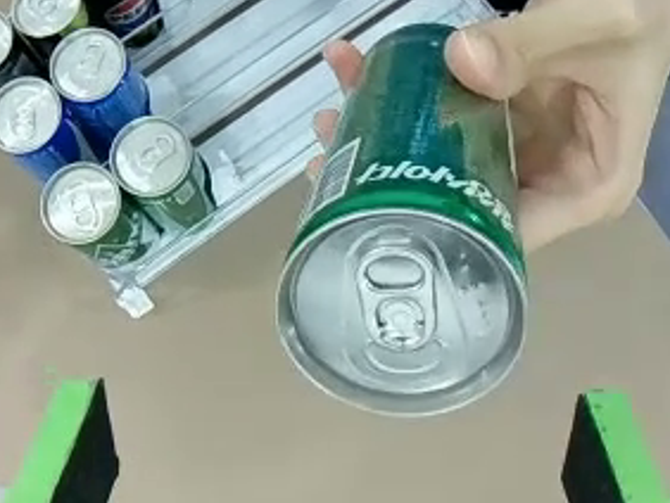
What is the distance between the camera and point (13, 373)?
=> ~636 mm
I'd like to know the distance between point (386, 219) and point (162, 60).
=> ~543 mm
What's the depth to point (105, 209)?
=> ~514 mm
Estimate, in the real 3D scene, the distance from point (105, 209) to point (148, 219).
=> ~89 mm
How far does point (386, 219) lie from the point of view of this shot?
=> ~176 mm
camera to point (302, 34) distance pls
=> ~679 mm
